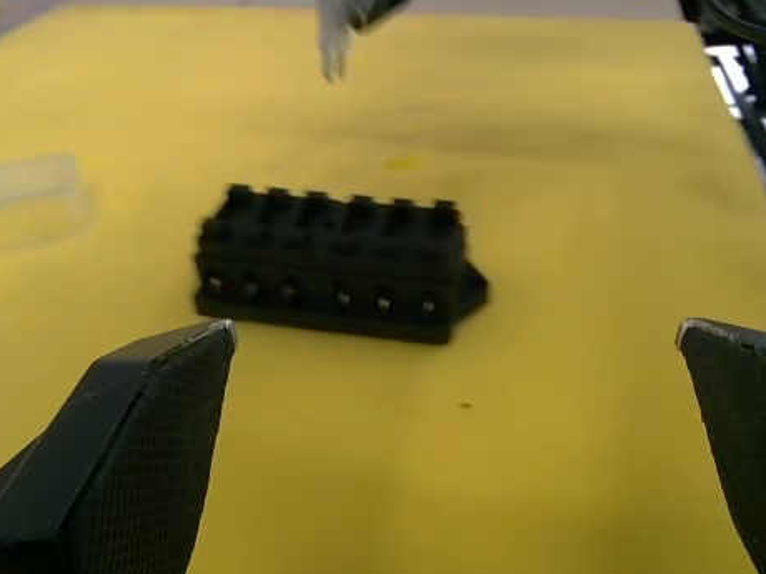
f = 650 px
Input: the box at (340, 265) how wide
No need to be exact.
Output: I'd put it at 5 centimeters.
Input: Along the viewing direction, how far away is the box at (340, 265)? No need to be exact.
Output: Looks like 21 centimeters.
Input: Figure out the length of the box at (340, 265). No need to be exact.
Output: I'd guess 10 centimeters.
